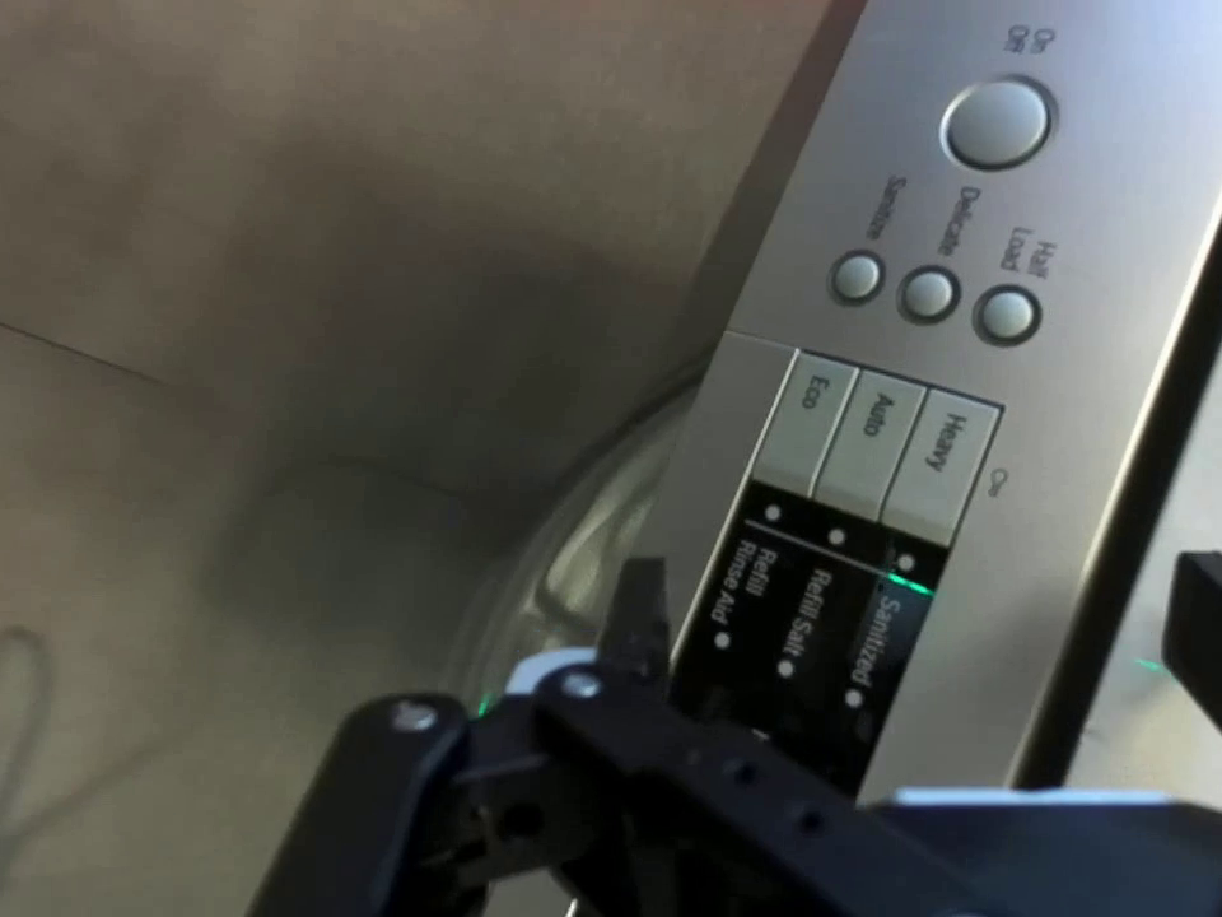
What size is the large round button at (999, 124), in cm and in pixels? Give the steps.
Real span ~ 2.1 cm
Opposite edges: (946, 134), (1049, 116)
Span in the image = sqrt((1049 - 946)**2 + (134 - 116)**2) = 105 px
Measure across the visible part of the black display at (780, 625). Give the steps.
Real span ~ 4.4 cm
Opposite edges: (703, 595), (901, 672)
Span in the image = sqrt((901 - 703)**2 + (672 - 595)**2) = 212 px
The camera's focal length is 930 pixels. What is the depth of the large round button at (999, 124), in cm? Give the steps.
Depth = focal length * real span / span in the image = 930 * 2.1 / 105 = 18.6 cm
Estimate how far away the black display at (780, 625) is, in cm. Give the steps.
Depth = focal length * real span / span in the image = 930 * 4.4 / 212 = 19.3 cm
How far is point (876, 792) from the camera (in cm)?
17.7
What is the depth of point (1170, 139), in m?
0.189
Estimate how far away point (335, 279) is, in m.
0.808
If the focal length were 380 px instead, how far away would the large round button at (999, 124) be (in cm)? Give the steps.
Depth = focal length * real span / span in the image = 380 * 2.1 / 105 = 7.6 cm
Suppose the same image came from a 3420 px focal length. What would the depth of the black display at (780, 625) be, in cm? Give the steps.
Depth = focal length * real span / span in the image = 3420 * 4.4 / 212 = 71.0 cm
